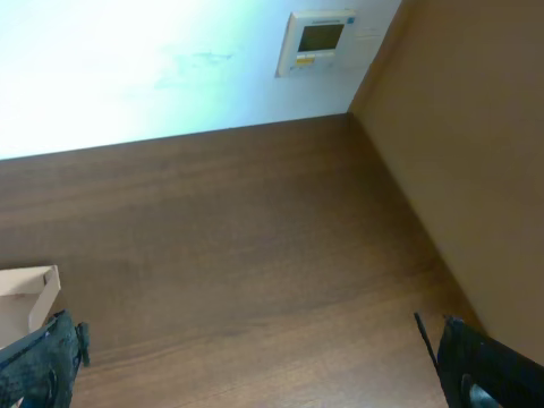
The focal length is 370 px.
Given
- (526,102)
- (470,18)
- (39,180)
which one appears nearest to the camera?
(526,102)

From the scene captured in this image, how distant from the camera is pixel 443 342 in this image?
9.4 centimetres

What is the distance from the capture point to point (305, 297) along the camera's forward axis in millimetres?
632

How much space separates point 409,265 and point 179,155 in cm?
50.0

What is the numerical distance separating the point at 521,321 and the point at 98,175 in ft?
2.537

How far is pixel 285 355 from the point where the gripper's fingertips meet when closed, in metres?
0.520

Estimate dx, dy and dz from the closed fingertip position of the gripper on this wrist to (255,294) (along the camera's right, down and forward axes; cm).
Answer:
(-2.5, 11.6, 52.3)

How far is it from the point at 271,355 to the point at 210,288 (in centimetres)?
14.3

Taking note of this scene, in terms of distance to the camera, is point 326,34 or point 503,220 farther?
point 326,34

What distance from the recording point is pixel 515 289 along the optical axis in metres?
0.603

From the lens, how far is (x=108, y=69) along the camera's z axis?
0.589 metres

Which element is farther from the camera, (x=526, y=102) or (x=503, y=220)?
(x=503, y=220)

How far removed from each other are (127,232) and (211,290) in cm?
17.9

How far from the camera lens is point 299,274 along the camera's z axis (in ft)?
2.139

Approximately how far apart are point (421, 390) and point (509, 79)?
49.3cm

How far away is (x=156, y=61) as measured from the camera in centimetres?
61.1

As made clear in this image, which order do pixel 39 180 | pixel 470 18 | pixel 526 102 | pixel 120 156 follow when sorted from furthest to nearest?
pixel 120 156 > pixel 39 180 > pixel 470 18 > pixel 526 102

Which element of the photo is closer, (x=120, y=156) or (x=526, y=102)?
(x=526, y=102)

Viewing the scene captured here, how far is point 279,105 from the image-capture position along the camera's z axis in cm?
80.8

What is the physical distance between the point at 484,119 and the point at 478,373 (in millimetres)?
622

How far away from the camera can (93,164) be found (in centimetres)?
69.1

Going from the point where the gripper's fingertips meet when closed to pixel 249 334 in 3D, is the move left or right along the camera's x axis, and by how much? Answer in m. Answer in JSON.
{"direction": "left", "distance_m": 0.032}

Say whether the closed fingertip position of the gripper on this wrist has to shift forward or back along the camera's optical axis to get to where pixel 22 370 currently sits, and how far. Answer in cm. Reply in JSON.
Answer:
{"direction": "back", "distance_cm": 2.4}

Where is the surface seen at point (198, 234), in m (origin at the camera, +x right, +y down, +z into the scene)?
(-0.131, 0.054, 0.656)

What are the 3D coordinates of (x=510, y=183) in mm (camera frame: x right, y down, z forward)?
(368, -32, 577)

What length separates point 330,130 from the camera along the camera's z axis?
864mm

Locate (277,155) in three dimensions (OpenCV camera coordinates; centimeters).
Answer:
(1.0, -10.3, 79.1)
